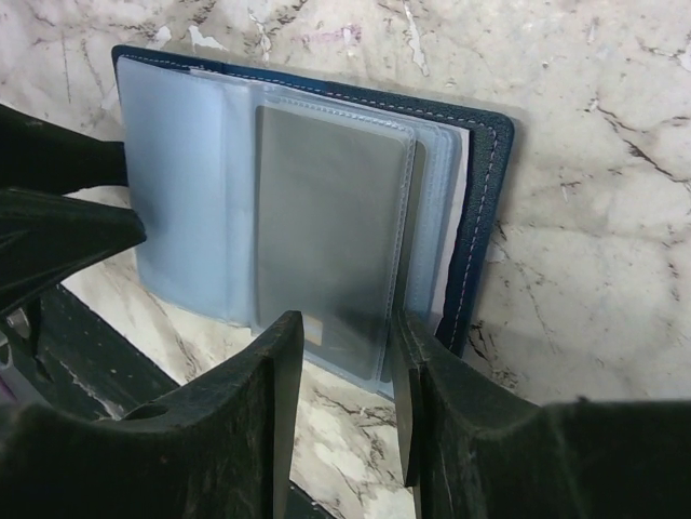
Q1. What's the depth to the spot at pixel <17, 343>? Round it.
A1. 15 inches from the camera.

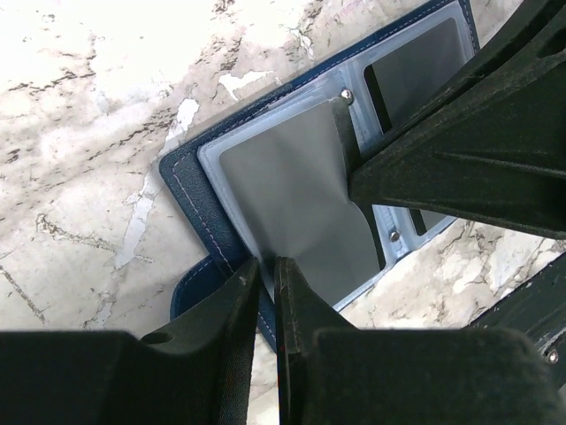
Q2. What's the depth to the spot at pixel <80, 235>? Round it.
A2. 5 inches from the camera.

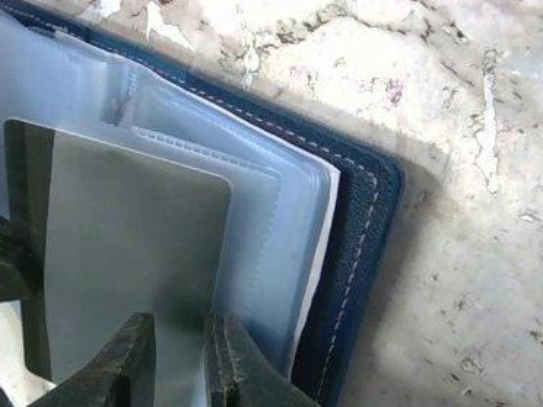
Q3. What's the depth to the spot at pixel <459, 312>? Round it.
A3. 5 inches from the camera.

